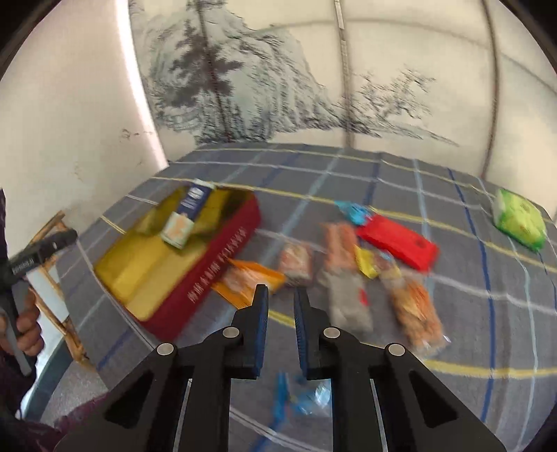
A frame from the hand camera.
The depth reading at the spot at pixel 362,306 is 181 mm.
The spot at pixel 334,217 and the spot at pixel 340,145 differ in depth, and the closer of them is the spot at pixel 334,217.
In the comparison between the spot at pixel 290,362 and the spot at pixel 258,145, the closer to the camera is the spot at pixel 290,362.
